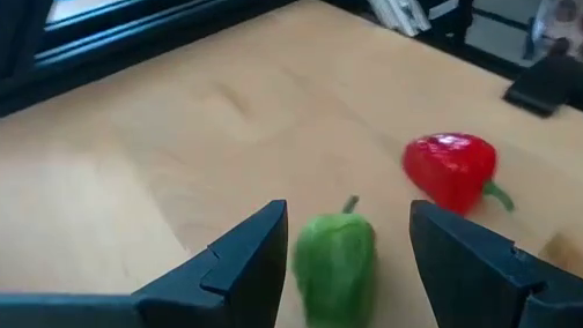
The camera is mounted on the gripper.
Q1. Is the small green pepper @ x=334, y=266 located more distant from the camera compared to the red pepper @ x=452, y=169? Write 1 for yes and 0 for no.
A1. 0

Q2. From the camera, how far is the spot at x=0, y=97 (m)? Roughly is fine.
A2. 0.21 m

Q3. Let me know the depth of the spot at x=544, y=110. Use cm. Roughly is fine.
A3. 16 cm

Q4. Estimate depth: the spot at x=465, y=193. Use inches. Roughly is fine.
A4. 5 in

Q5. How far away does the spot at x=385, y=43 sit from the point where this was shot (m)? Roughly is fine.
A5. 0.21 m

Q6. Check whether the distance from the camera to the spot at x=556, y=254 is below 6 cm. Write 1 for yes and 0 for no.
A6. 0

